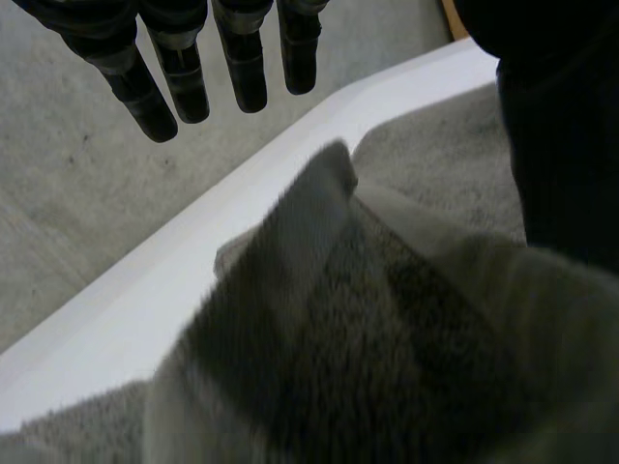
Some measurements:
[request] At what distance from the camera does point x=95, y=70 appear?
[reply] 545 mm.
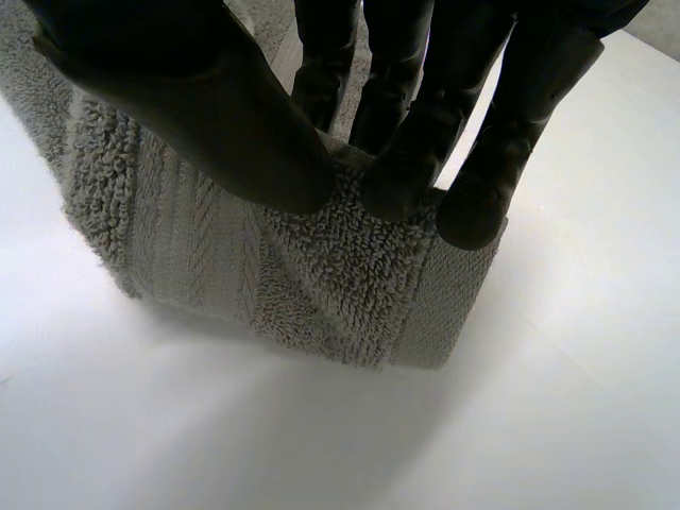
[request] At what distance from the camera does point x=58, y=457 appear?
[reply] 123 mm.
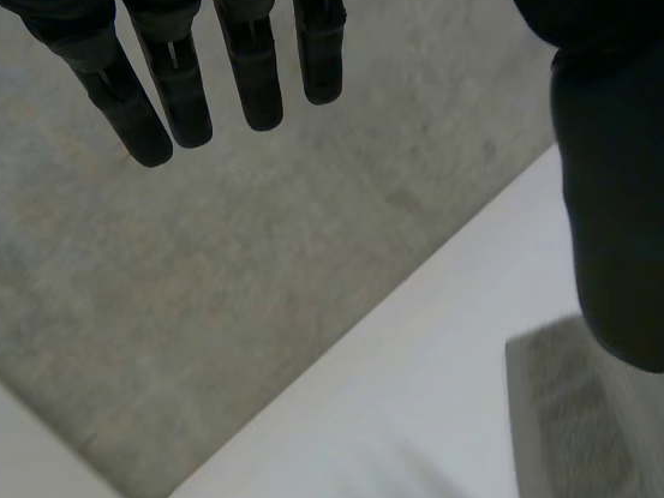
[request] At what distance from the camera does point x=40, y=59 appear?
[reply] 609 mm.
